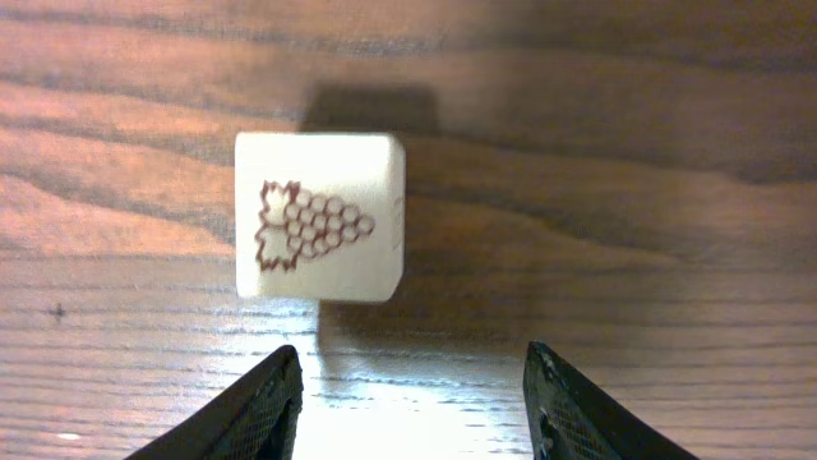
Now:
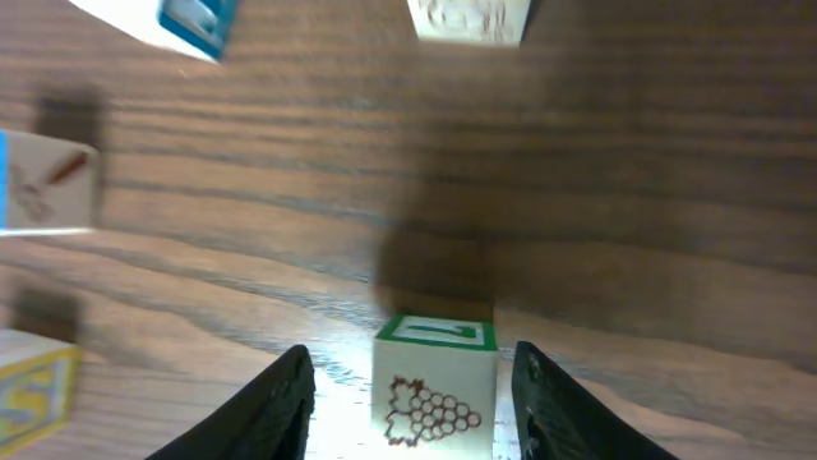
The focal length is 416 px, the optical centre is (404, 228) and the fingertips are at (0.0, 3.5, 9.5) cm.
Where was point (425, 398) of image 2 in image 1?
[304, 203]
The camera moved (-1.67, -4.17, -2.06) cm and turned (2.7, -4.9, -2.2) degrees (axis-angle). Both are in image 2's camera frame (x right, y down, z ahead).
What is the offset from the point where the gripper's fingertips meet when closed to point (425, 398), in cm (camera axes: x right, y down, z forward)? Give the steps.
Match in image 1: (304, 203)
Lens distortion: small
Corrected for the turn = (304, 203) rotated by (-2.7, 4.9, 2.2) degrees = (342, 220)
Parallax in y = 220 − 398 = -178 px
Pixels from centre = 220 − 228 = -8 px
Depth = (focal length × move down − pixels from centre × move ahead) / parallax = (416 × (-4.17) − (-8) × (-2.06)) / (-178) = (-1734.72 − 16.48) / (-178) = -1751.2 / (-178) = 9.8 cm
Right of the camera = (x − centre x) × depth / focal length = (425 − 404) × 9.8 / 416 = 0.5 cm
Down from the camera = (y − centre y) × depth / focal length = (398 − 228) × 9.8 / 416 = 4.0 cm
Offset = (right, down, depth) − fingertips = (0.5, 4.0, 9.8) − (0.0, 3.5, 9.5) = (0.5, 0.5, 0.3) cm
Would the fingertips close on that exact spot? yes
